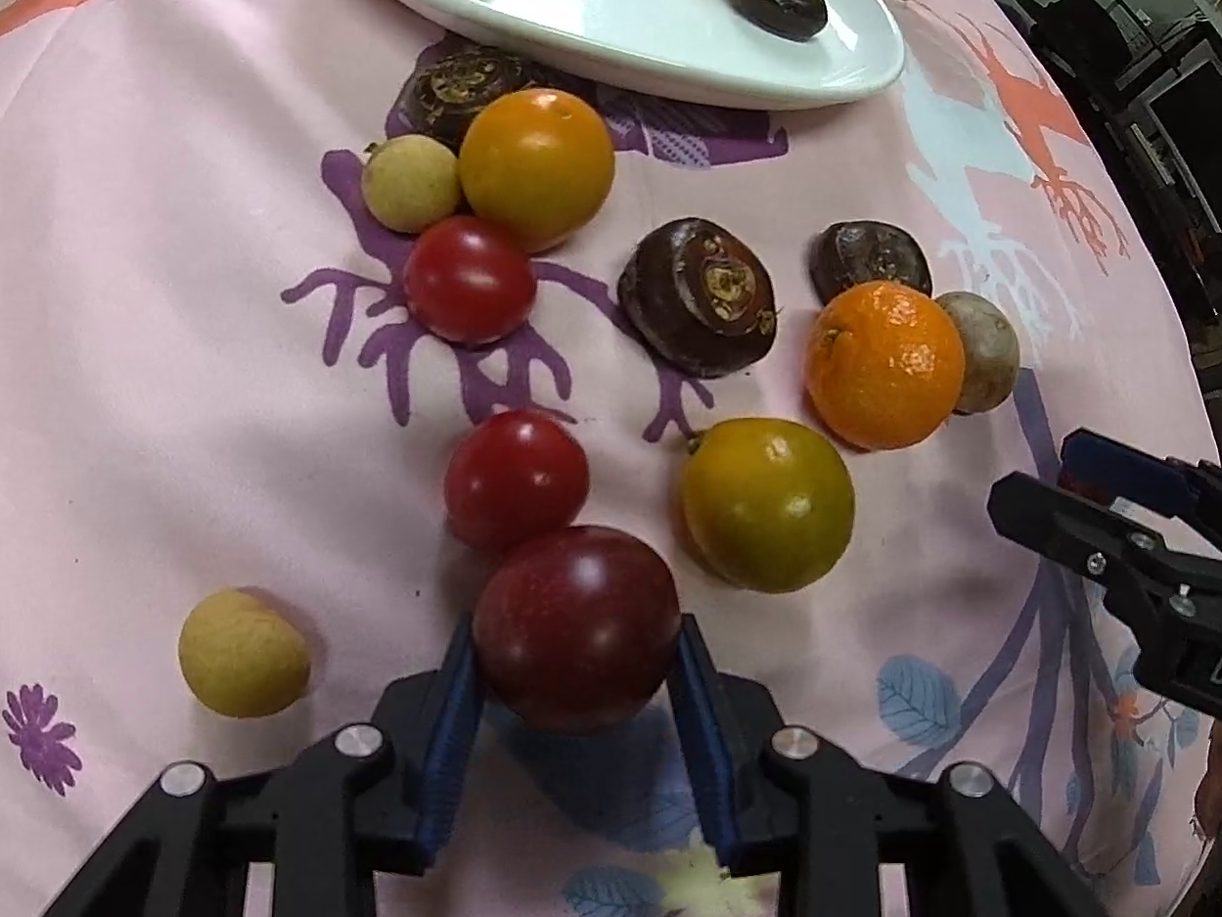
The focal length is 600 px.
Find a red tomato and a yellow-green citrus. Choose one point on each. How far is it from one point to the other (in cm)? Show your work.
Red tomato: at (516, 481), depth ≈ 12.1 cm
Yellow-green citrus: at (764, 499), depth ≈ 12.2 cm
Offset in the image plane ≈ 5.2 cm
Depth offset = 12.2 - 12.1 = 0.1 cm
Straight-line distance = √(offset in the image plane² + depth offset²) = √(5.2² + 0.1²) = 5.2 cm
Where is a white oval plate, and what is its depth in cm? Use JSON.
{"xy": [654, 20], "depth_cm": 19.2}
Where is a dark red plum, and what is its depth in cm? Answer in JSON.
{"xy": [574, 623], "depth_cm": 9.8}
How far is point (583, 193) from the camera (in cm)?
13.4
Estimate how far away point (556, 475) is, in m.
0.122
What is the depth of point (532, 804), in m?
0.124
